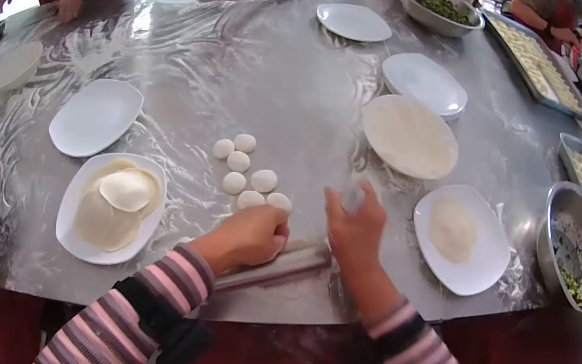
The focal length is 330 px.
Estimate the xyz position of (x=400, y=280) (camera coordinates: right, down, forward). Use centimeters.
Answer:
(16.4, 14.2, 44.9)

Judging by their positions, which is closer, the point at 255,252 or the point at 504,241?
the point at 255,252

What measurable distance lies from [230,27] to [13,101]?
1.861 ft

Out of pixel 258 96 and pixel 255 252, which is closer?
pixel 255 252

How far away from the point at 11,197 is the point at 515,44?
151.7 centimetres

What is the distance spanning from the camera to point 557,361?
402 mm

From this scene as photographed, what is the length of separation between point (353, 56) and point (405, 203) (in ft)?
1.230

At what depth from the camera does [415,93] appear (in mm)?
578

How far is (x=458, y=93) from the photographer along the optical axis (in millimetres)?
612

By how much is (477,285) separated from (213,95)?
56.7cm

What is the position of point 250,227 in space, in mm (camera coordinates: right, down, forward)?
(-43, 48, 342)

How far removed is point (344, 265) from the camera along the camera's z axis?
1.209 ft

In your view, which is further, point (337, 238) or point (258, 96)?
point (258, 96)

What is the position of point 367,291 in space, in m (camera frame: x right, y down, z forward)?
(0.090, 0.125, 0.359)

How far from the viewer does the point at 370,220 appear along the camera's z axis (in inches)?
14.19

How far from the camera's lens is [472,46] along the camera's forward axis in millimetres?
886

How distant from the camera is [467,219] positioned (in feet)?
1.614

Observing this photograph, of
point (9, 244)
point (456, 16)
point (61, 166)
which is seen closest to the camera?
point (9, 244)

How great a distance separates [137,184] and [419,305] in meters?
0.454

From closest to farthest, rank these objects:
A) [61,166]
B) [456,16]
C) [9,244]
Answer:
1. [9,244]
2. [61,166]
3. [456,16]

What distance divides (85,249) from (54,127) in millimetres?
279

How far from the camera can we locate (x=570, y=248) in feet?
1.708

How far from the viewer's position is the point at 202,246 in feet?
0.995
